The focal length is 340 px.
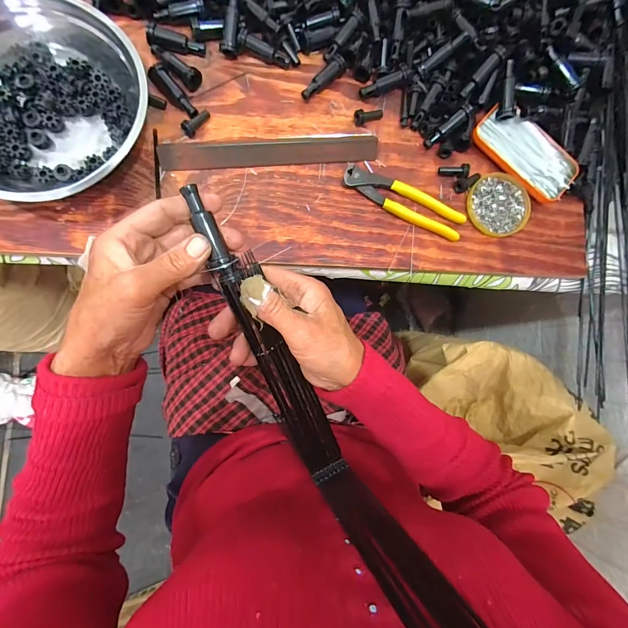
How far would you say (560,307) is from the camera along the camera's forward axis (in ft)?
2.53

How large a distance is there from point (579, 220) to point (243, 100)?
0.49 m

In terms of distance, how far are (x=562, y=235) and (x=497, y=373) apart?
29.3cm

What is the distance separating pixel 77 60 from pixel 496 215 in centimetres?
55.0

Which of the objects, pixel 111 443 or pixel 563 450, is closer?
pixel 111 443

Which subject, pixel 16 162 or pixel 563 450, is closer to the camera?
pixel 16 162

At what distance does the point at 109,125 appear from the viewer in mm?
396

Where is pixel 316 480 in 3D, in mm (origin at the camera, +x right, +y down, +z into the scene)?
(3, 165, 333)

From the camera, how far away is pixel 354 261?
0.43 metres

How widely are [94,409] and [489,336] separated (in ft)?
3.43

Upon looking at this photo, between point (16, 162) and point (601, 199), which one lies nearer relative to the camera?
point (16, 162)

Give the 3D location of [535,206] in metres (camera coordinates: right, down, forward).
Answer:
(0.315, -0.153, 0.479)

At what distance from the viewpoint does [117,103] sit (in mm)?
398

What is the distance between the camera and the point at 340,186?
1.424 ft

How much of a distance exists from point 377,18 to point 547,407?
676 millimetres

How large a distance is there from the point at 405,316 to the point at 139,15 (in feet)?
3.43

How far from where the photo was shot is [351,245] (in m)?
0.43

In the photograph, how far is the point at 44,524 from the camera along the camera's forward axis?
259mm

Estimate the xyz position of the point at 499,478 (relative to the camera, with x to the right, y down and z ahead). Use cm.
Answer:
(17.1, 15.2, 31.1)

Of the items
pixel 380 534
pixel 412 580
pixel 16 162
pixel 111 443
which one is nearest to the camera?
pixel 412 580

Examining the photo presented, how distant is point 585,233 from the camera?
1.578ft

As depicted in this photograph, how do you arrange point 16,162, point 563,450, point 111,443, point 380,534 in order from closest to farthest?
1. point 380,534
2. point 111,443
3. point 16,162
4. point 563,450

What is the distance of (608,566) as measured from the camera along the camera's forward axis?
0.65 metres
